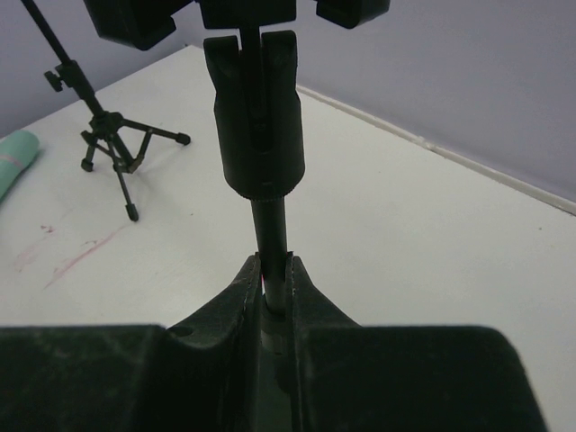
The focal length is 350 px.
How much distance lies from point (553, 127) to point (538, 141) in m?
0.022

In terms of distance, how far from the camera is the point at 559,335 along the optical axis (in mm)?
291

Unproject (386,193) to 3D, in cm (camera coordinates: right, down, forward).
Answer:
(11.4, -2.9, 41.8)

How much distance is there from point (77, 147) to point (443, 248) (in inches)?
22.41

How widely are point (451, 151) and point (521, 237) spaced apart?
0.480 feet

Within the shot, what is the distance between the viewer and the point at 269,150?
0.303 ft

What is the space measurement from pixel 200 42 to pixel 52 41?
0.464 m

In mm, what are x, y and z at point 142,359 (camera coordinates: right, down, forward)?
(-14, 13, 32)

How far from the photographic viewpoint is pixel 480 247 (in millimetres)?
355

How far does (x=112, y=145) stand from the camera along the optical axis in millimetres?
442

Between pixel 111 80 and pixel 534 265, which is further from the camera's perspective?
pixel 111 80

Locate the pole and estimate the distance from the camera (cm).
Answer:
(270, 230), 12.1 cm

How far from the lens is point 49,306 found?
0.379 m

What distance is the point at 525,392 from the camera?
30 mm

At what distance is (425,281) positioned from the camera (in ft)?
1.115

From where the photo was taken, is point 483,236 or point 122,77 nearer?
point 483,236

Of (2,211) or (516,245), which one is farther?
(2,211)

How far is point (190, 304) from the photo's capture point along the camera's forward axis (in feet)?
1.174
